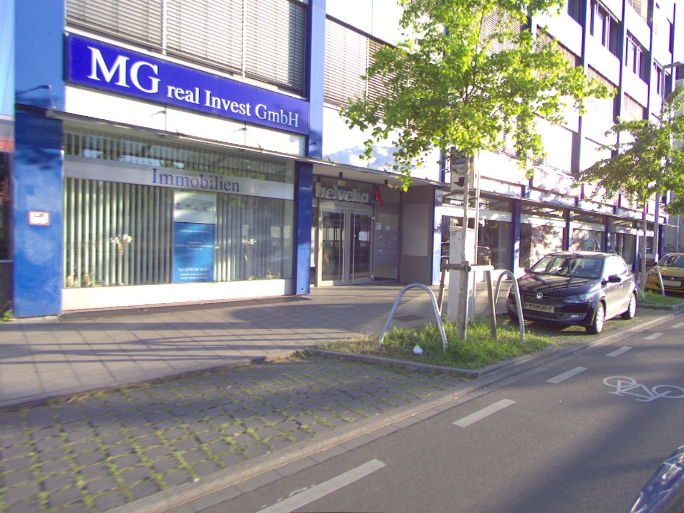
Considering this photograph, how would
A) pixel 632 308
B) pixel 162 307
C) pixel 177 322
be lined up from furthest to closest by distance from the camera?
pixel 632 308
pixel 162 307
pixel 177 322

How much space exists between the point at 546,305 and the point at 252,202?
647 cm

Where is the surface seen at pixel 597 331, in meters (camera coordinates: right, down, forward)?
(4.66, 1.32, 7.83)

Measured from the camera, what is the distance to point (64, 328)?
5.83 meters

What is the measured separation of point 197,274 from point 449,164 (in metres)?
5.33

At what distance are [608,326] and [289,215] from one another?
7.06m

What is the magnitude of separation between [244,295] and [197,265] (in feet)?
3.86

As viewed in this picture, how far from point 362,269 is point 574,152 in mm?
11607

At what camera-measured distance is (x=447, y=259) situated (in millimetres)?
6594

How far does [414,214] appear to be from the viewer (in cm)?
1384

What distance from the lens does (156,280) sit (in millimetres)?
8440

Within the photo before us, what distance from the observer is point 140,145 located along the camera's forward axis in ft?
26.8

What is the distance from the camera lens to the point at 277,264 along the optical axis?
10455 mm

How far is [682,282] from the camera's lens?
1451 centimetres

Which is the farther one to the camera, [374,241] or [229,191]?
[374,241]

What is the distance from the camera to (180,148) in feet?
28.4

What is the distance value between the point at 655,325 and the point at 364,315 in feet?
19.9

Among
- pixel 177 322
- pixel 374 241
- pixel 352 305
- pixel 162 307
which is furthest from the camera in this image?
pixel 374 241

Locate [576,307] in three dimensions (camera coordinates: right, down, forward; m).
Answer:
(4.20, 0.88, 7.67)

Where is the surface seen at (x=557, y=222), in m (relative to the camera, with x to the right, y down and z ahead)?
(9.65, -1.44, 19.13)

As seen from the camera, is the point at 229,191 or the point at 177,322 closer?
the point at 177,322

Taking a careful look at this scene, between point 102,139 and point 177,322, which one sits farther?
point 102,139

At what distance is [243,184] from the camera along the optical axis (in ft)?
29.5
